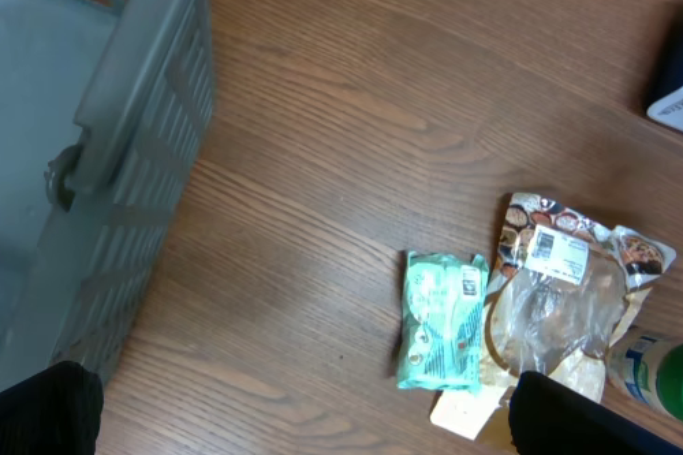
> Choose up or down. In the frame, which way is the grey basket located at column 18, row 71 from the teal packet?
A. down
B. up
B
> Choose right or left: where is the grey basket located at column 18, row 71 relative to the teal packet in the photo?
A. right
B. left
B
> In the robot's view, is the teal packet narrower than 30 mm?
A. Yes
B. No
B
